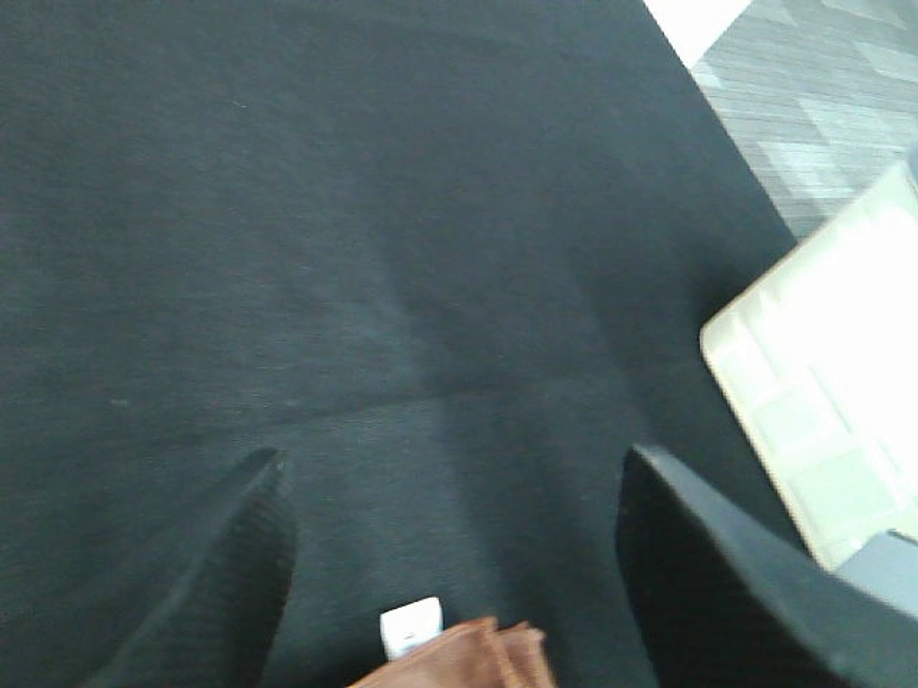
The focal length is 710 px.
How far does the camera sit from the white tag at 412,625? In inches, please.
13.0 inches

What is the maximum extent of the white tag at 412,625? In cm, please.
3.0 centimeters

